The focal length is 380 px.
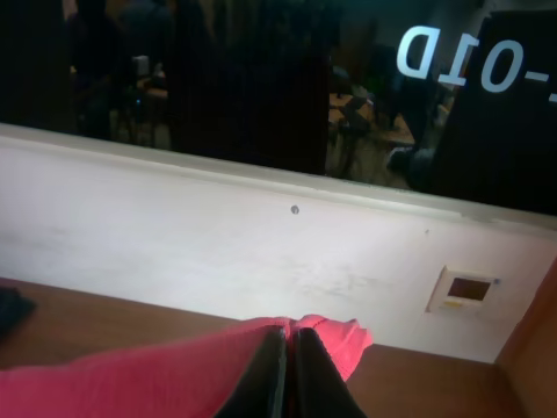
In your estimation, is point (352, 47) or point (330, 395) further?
point (352, 47)

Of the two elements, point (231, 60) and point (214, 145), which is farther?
point (214, 145)

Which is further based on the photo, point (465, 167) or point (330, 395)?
point (465, 167)

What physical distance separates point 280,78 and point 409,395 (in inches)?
28.18

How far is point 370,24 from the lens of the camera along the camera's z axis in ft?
2.138

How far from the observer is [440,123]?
0.714 m

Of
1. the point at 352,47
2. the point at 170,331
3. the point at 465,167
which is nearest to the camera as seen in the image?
the point at 352,47

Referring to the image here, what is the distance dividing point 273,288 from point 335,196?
0.274 meters

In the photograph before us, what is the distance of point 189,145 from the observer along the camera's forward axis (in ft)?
2.594

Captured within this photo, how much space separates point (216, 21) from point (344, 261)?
539 millimetres

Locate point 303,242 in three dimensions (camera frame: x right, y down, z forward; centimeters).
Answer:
(5.4, 7.1, 80.7)

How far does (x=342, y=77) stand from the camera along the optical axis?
27.41 inches

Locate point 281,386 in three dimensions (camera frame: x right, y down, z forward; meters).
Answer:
(0.001, 0.031, 0.066)

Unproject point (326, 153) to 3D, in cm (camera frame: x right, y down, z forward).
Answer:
(9.9, -11.2, 76.7)

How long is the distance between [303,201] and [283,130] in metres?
0.147

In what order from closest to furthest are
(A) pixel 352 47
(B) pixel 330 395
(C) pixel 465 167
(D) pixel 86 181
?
(B) pixel 330 395
(A) pixel 352 47
(C) pixel 465 167
(D) pixel 86 181

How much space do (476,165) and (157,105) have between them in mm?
653

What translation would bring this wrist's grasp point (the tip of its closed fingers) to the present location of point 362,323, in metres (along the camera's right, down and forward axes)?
(0.199, 0.239, 0.801)

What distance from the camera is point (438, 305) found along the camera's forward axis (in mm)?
841

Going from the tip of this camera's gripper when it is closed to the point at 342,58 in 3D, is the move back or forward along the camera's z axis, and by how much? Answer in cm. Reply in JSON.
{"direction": "forward", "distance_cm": 58.7}

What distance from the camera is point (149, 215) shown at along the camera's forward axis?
821mm

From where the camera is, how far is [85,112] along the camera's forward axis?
78.0 centimetres

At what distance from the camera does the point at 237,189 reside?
768mm

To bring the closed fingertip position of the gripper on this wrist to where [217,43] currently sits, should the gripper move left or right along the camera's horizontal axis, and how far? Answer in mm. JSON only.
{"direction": "left", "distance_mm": 115}

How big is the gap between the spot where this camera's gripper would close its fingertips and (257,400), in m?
0.036

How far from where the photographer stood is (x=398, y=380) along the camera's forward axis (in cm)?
83.7

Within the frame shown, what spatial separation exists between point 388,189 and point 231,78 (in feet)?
1.259
